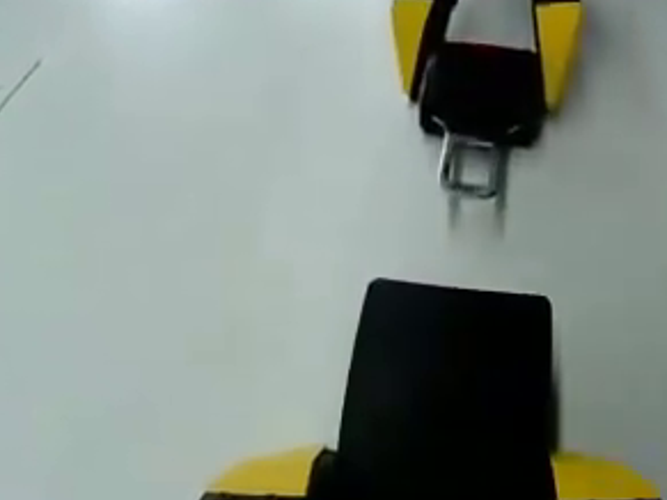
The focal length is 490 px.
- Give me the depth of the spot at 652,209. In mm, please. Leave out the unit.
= 160
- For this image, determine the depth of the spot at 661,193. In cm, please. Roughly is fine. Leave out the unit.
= 16
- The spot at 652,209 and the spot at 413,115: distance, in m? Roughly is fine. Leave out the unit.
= 0.11
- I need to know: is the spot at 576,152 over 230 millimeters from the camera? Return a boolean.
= false
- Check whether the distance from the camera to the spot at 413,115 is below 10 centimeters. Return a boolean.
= false
